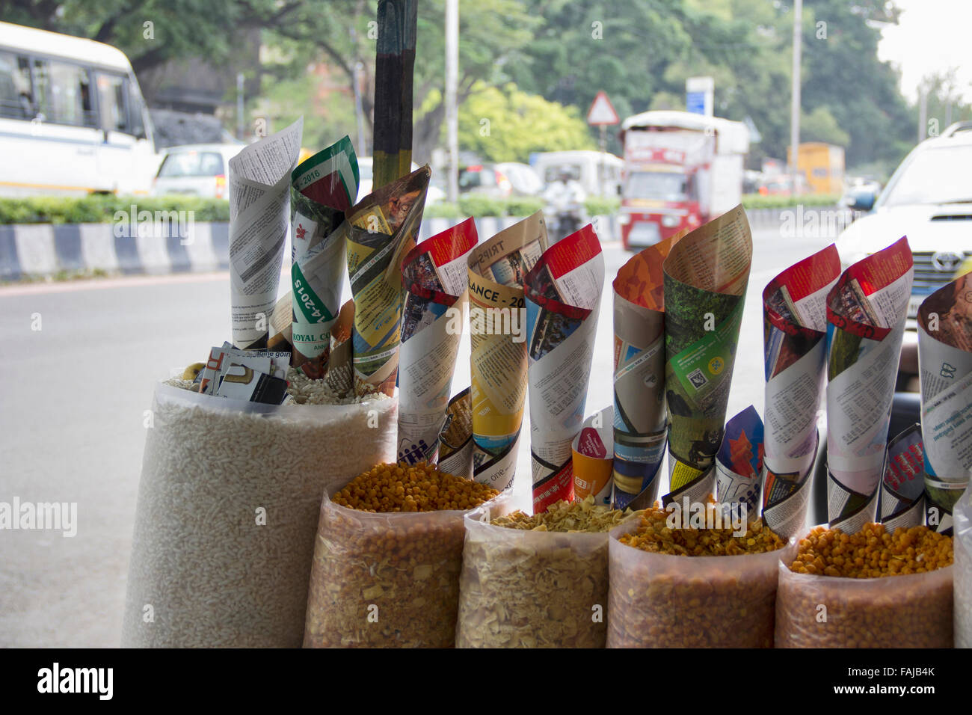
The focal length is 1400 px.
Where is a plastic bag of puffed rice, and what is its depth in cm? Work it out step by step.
Pixel: (238, 514)
Edges: (146, 645), (314, 406)
Size in the image = sqrt((314 - 146)**2 + (645 - 406)**2) = 292 px
Actual size ~ 28.9 cm
Distance = focal length * actual size / size in the image = 1400 * 28.9 / 292 = 138.6 cm
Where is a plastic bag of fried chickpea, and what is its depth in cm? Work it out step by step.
Pixel: (385, 579)
Edges: (307, 612), (504, 507)
Size in the image = sqrt((504 - 307)**2 + (612 - 507)**2) = 223 px
Actual size ~ 21.8 cm
Distance = focal length * actual size / size in the image = 1400 * 21.8 / 223 = 136.9 cm
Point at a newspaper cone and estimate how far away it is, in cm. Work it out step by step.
Pixel: (703, 346)
Edges: (688, 498), (718, 218)
Size in the image = sqrt((718 - 688)**2 + (498 - 218)**2) = 282 px
Actual size ~ 27.2 cm
Distance = focal length * actual size / size in the image = 1400 * 27.2 / 282 = 135.0 cm
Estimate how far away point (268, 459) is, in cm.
138.5
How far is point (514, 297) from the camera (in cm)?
137.5
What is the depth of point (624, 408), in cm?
137.4
